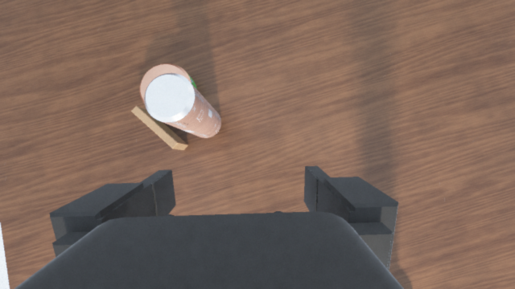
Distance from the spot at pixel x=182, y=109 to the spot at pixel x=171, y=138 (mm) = 111 mm
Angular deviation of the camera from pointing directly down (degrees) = 5 degrees
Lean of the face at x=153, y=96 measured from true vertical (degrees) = 90 degrees
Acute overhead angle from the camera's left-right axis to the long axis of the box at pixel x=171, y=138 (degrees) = 41 degrees
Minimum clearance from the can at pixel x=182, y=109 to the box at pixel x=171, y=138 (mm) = 23 mm
